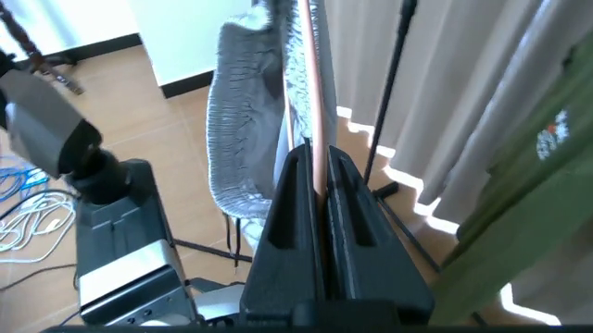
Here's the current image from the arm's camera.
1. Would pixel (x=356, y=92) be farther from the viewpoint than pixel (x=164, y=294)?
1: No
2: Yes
2
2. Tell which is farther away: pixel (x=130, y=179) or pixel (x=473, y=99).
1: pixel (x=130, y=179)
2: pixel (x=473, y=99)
2
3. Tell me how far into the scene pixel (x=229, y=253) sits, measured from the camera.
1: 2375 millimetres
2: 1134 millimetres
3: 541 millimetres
2
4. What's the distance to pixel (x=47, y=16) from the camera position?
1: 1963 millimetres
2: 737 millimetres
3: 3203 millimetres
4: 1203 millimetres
1
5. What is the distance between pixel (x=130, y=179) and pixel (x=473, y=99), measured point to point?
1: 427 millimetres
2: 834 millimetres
2
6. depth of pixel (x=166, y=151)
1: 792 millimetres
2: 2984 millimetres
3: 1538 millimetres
3
